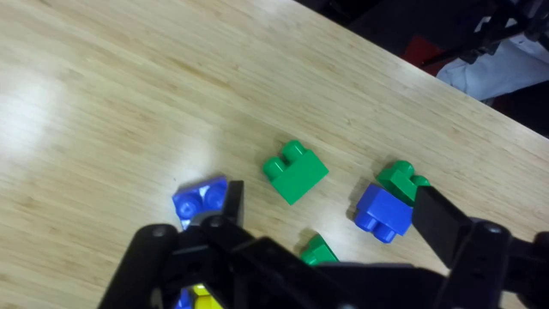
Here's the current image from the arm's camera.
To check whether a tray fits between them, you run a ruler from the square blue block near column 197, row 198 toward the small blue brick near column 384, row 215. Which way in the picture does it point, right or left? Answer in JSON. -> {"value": "right"}
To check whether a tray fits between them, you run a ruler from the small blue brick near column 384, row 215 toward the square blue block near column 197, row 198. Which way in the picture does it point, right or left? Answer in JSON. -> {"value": "left"}
